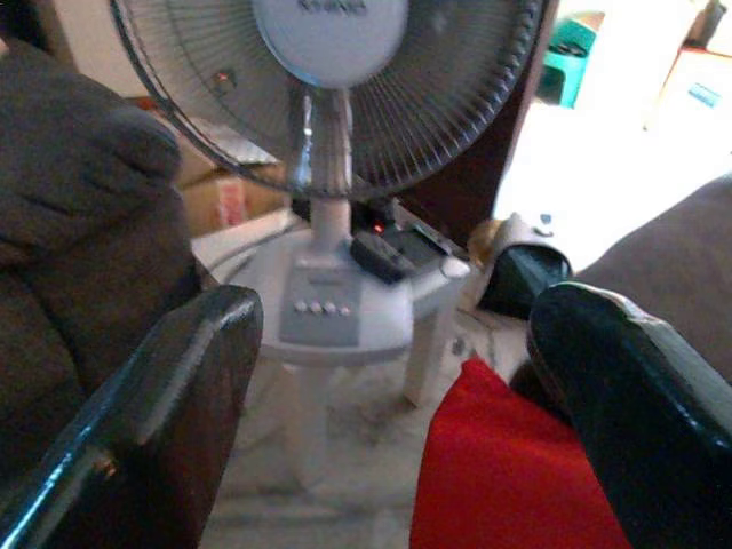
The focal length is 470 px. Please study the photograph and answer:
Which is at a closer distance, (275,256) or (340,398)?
(275,256)

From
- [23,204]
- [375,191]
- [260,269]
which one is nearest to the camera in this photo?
[375,191]

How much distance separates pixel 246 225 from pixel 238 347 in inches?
30.91

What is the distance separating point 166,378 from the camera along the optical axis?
2.49 inches

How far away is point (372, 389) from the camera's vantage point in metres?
0.98

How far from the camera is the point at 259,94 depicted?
40.2cm

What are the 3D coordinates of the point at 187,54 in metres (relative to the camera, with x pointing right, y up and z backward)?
(-0.153, 0.184, -0.386)

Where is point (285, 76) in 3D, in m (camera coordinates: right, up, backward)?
(-0.070, 0.165, -0.386)

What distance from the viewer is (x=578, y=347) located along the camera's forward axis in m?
0.09

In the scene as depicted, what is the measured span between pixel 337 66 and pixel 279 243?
1.351 ft

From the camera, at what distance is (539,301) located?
0.339ft

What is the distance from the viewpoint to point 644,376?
68mm

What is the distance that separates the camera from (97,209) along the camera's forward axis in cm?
58.3

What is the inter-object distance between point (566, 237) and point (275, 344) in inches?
29.32

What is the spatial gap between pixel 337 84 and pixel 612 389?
1.050 feet

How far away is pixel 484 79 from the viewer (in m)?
0.41

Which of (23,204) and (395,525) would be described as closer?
(23,204)

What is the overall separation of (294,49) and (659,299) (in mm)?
347

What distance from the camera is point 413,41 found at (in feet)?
1.25

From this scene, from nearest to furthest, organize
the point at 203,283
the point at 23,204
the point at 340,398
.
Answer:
1. the point at 23,204
2. the point at 203,283
3. the point at 340,398

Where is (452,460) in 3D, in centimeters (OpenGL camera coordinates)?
(7.4, -16.6, -40.5)

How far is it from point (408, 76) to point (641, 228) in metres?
0.31

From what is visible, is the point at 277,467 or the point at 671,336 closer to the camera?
the point at 671,336
